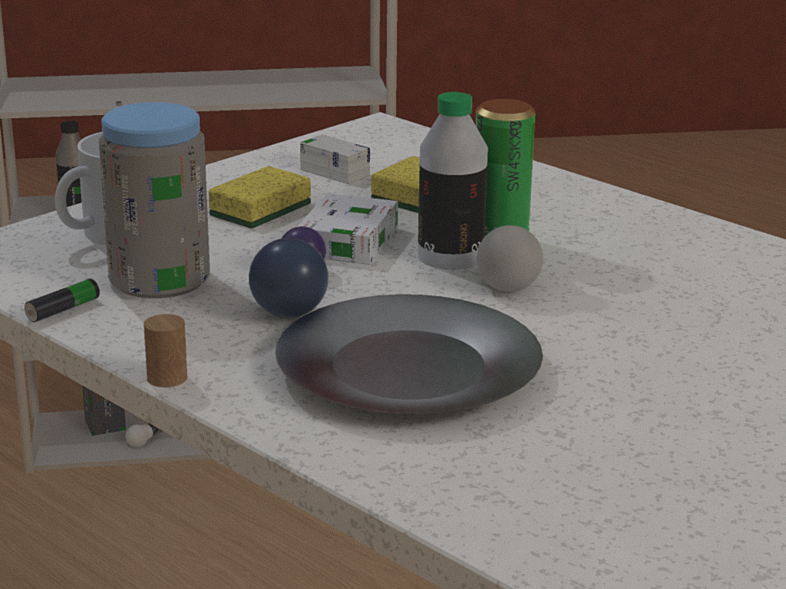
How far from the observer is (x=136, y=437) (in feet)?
9.487

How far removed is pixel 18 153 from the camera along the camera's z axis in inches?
172.33

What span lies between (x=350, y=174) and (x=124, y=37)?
111.66 inches

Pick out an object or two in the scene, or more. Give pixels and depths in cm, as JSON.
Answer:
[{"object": "can", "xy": [507, 161], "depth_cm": 140.1}, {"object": "jar", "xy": [154, 199], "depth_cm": 130.0}]

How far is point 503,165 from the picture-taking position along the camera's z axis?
4.601ft

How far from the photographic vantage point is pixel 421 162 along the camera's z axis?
1387 mm

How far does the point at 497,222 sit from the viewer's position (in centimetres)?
142.6

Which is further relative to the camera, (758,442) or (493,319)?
(493,319)

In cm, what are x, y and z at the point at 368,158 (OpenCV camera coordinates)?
(-2.6, -14.1, 161.5)

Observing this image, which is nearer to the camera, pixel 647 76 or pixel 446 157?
pixel 446 157

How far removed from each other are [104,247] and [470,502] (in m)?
0.540

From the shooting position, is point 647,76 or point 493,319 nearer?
point 493,319

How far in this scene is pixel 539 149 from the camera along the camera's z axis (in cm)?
450.3

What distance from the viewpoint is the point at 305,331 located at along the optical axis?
125.6 cm

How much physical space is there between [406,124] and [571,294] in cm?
48.3

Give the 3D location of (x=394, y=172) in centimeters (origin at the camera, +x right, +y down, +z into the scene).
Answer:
(0.2, -12.1, 155.4)

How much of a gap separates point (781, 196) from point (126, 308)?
312.8 centimetres

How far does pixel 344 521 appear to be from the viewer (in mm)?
1061
